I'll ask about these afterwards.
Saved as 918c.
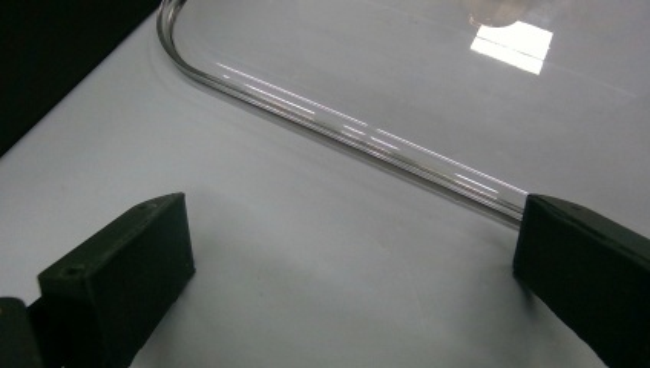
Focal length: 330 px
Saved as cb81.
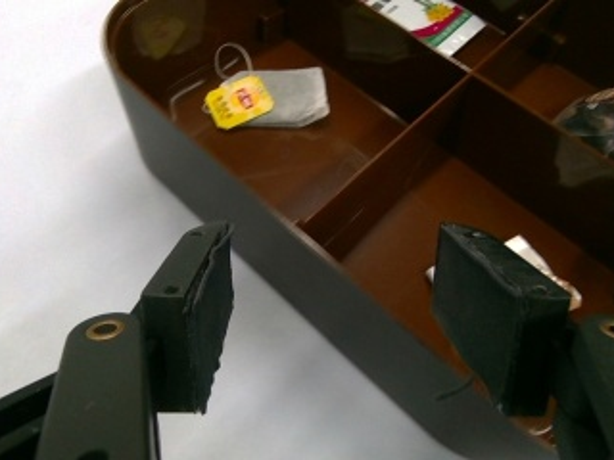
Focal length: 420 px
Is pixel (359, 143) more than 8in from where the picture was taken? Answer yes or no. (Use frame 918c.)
no

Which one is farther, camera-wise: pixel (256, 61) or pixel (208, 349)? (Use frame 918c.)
Pixel (256, 61), it's more distant.

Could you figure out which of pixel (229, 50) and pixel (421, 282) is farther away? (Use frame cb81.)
Probably pixel (229, 50).

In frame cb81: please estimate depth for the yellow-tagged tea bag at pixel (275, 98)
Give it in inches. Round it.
Maybe 9in.

